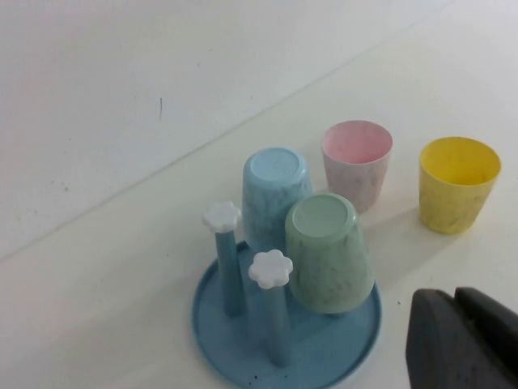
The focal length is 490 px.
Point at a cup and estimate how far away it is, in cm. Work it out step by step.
Position in the image: (459, 170)
Opposite edges: (460, 137), (460, 232)
Size in pixels = 232 − 137 = 95 px
Actual size ≈ 10.1 cm
Distance from the camera = focal length × actual size ÷ size in pixels = 490 × 10.1 ÷ 95 = 52.1 cm
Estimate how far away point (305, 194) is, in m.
0.437
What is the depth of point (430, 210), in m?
0.524
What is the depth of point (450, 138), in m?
0.522
